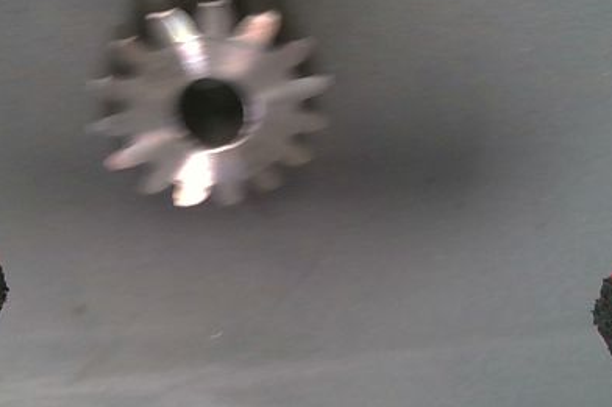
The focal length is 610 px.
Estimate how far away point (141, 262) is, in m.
0.160
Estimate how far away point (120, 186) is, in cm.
14.7
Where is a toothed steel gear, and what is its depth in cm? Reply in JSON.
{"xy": [209, 111], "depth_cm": 11.3}
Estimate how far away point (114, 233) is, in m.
0.154
